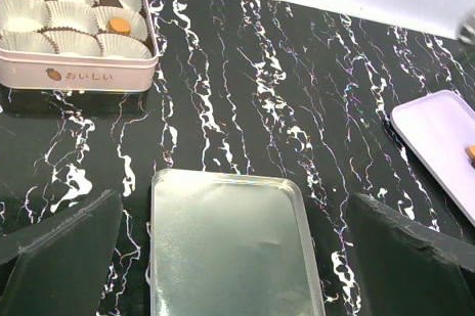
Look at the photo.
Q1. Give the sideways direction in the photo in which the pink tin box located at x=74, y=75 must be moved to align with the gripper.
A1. right

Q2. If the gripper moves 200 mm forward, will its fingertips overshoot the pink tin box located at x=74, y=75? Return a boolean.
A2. false

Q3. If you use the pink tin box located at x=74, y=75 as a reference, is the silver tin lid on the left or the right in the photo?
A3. right

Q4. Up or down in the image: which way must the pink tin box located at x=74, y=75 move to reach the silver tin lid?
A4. down

